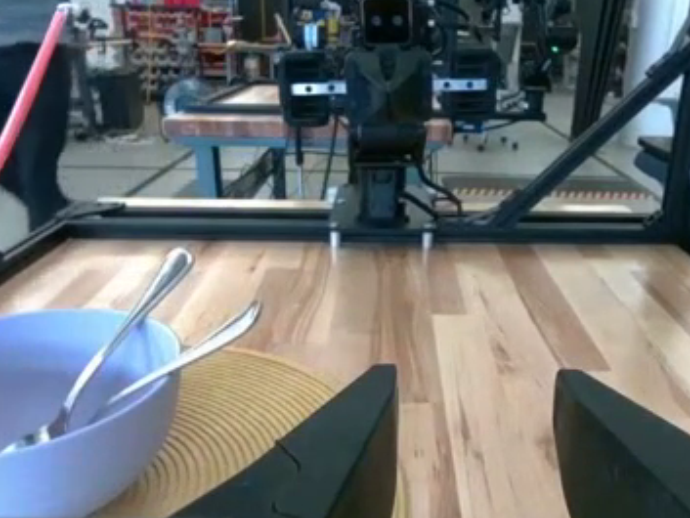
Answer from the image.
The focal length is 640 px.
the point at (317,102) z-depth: 592 mm
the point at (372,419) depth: 81 mm
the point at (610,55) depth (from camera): 3861 mm
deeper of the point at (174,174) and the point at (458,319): the point at (174,174)
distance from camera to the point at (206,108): 1859 mm
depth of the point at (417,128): 566 mm
